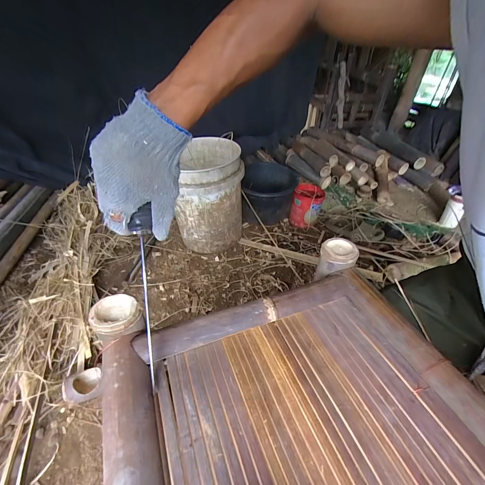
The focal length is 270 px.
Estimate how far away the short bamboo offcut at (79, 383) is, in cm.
65.9
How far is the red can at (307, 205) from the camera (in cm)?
125.7
